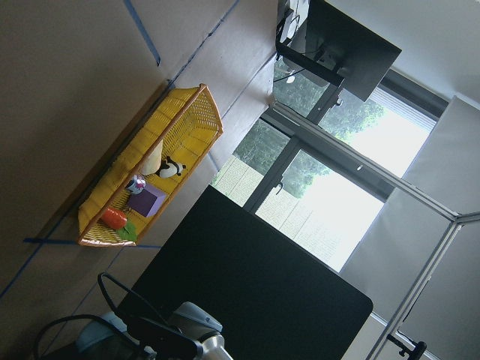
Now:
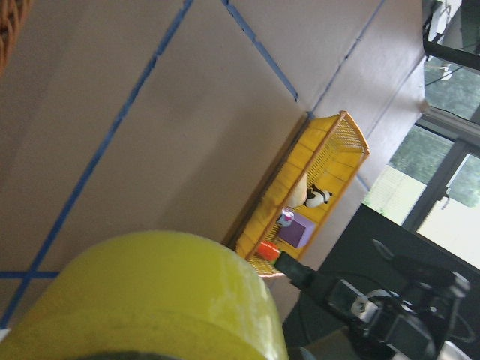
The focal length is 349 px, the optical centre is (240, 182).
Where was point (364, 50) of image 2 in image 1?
[227, 32]
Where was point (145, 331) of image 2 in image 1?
out of view
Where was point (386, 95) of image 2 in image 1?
[241, 82]
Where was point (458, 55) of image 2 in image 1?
[302, 59]
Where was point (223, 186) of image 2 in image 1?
[70, 142]
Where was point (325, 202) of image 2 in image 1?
[178, 173]
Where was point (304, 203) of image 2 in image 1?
[157, 172]
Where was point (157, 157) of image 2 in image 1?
out of view
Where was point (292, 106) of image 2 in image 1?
[154, 70]
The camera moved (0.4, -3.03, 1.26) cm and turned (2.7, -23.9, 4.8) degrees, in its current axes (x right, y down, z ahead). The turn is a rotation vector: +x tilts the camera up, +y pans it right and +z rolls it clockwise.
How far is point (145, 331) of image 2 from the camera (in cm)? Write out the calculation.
Match in image 1: out of view, so can't triangulate
Estimated depth ≈ 10.3 cm
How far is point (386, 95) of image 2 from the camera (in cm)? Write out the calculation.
Match in image 1: (241, 82)
Lens distortion: small
Corrected for the turn = (241, 82) rotated by (-2.7, 23.9, -4.8) degrees = (386, 86)
Disparity in y = 86 − 95 = -9 px, too small to triangulate
Estimated depth ≈ 97.7 cm
